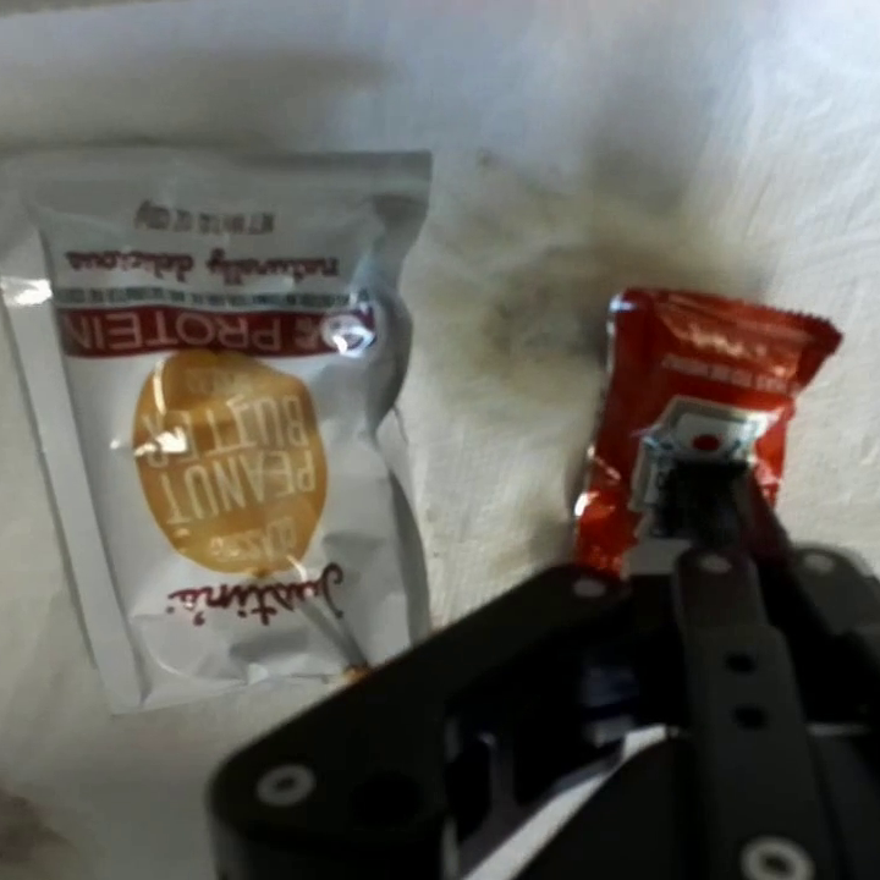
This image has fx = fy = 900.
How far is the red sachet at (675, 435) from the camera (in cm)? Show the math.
Physical span ≈ 3.3 cm
Opposite edges: (601, 422), (783, 455)
Span in pixels = √((783 - 601)² + (455 - 422)²) = 185 px
Distance from the camera = focal length · physical span / span in pixels = 900 · 3.3 / 185 = 16.1 cm
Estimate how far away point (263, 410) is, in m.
0.152
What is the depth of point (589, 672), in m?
0.120
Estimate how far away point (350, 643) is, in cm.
17.1
